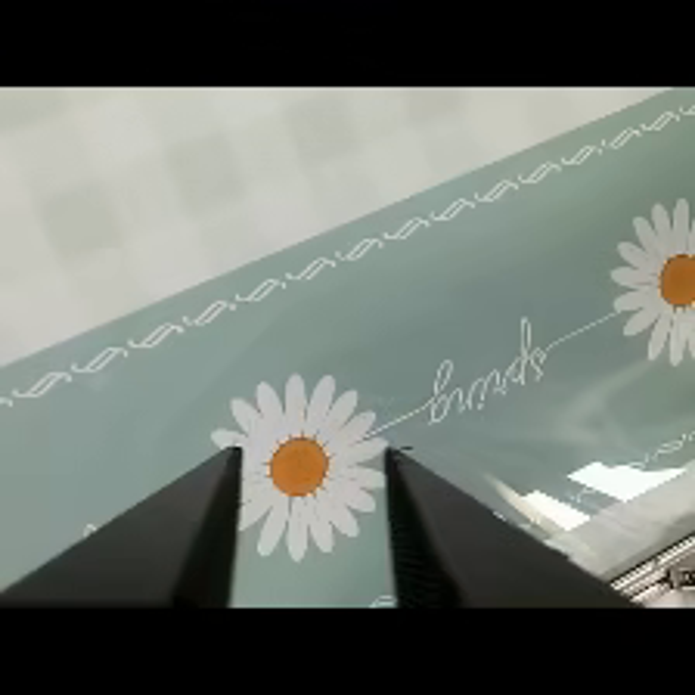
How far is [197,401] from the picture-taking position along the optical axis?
1.458ft

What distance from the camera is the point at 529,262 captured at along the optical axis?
50.0 centimetres

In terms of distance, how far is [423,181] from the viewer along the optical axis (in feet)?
1.561

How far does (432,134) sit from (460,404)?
176mm

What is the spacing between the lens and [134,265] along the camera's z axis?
1.409ft

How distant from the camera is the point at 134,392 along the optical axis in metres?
0.434

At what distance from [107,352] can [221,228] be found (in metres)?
0.099

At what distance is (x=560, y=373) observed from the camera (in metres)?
0.513

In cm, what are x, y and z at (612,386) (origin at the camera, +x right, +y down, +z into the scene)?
(20.4, 1.9, 52.5)

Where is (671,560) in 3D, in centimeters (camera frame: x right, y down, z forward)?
(25.2, 14.6, 54.0)

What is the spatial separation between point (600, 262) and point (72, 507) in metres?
0.379

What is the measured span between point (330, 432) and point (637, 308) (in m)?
0.240

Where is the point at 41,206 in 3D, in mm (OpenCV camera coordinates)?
(-156, -85, 413)

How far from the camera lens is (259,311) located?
17.78 inches

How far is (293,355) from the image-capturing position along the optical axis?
459mm

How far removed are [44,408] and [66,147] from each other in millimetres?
146

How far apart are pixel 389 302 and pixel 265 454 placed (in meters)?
0.124

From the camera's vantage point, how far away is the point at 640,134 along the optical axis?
0.518 m
